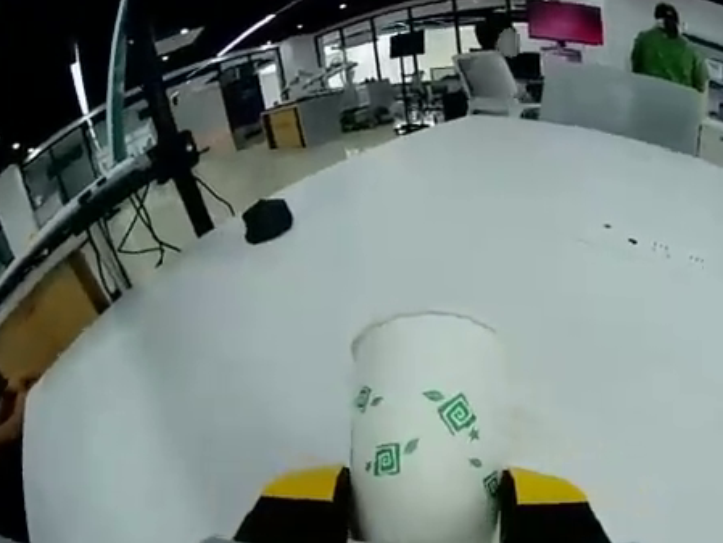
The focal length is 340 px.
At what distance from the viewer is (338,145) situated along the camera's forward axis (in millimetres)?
3929

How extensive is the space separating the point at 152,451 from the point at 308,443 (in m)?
0.126

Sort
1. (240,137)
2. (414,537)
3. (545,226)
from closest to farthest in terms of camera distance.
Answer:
(414,537), (545,226), (240,137)

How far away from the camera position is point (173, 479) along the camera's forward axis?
0.163 metres

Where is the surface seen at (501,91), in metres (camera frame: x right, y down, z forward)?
(0.737, -1.047, 1.609)

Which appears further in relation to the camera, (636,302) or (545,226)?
(545,226)

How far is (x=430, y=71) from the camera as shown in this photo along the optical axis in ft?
13.584

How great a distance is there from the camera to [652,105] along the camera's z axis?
1.744 feet

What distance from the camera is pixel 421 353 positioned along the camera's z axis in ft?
0.363

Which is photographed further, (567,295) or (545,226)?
(545,226)

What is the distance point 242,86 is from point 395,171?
18.440 ft

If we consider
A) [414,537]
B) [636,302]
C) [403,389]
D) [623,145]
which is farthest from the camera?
[623,145]

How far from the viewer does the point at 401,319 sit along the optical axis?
0.121 m

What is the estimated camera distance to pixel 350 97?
4335 mm

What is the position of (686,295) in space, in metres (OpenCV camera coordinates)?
(0.265, 0.013, 0.184)

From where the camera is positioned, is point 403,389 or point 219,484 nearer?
point 403,389

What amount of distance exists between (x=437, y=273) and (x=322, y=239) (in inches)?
5.93

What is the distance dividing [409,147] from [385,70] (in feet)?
15.689

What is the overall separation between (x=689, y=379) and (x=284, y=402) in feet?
0.869

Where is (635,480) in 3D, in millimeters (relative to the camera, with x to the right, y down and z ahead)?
(129, 101, 100)

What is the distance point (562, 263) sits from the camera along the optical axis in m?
0.254

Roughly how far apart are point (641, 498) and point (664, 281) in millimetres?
201

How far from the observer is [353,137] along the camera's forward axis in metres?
4.243
